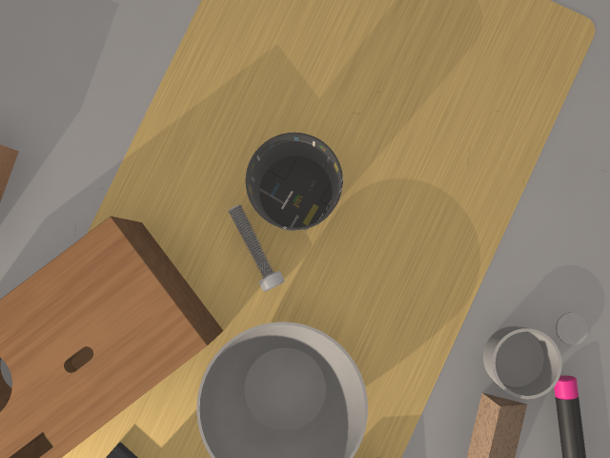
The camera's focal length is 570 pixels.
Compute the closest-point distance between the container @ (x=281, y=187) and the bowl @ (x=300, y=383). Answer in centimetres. 6.3
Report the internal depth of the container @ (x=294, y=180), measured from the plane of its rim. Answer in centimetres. 7.0
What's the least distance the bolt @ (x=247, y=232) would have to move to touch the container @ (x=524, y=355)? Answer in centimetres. 16.5
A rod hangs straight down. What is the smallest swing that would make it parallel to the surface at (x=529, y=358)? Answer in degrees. 90
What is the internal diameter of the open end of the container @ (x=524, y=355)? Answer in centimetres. 4.7
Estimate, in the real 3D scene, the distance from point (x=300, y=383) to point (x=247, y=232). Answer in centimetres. 12.5
